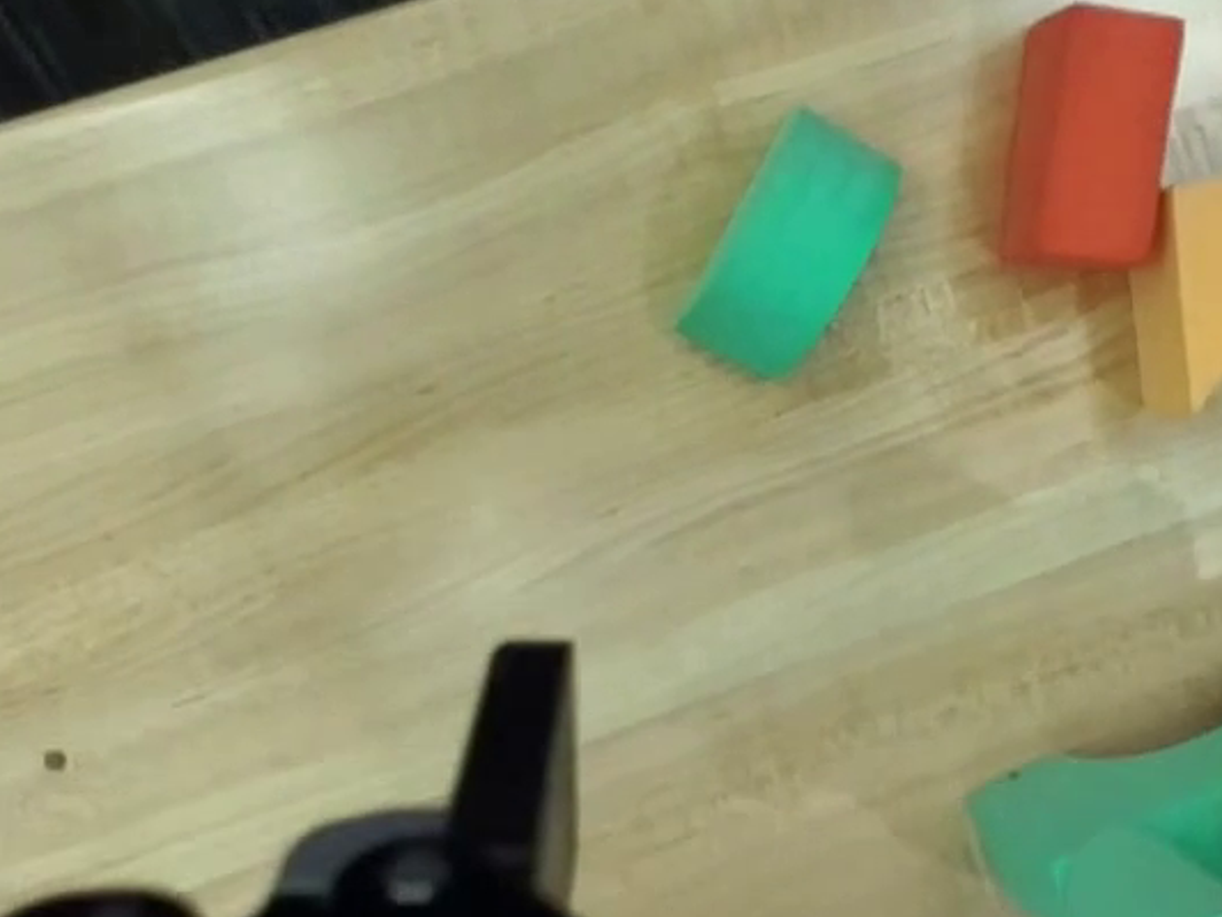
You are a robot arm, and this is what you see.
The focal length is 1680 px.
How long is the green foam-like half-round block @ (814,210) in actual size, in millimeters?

about 76 mm

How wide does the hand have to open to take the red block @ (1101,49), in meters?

about 0.045 m

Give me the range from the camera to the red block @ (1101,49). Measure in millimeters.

about 504 mm

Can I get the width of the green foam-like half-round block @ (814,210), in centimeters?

about 4.1 cm

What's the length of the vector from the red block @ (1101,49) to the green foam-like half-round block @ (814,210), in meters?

about 0.100 m

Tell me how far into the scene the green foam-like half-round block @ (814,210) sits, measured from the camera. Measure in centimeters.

about 49.5 cm

